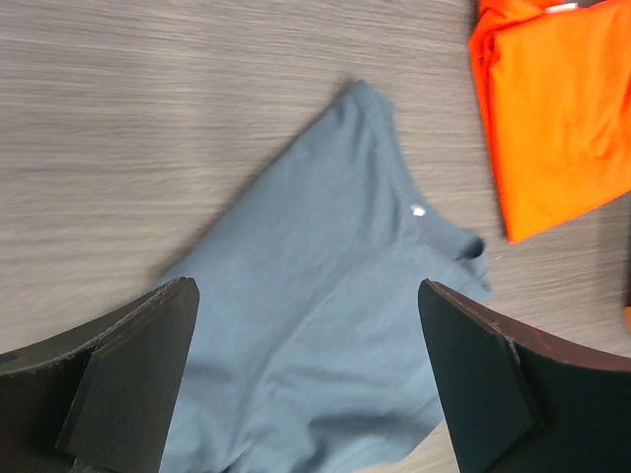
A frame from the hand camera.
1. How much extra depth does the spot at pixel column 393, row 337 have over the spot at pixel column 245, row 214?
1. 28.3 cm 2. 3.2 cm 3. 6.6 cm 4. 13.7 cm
3
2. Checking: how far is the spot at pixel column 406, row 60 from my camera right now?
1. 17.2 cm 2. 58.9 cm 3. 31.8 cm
3
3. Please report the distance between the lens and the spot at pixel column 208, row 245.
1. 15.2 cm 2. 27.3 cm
2
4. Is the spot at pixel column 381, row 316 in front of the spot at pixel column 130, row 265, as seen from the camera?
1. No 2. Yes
1
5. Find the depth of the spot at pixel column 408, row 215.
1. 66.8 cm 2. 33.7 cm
2
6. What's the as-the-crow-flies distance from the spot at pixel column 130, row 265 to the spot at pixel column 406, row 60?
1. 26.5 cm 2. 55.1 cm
1
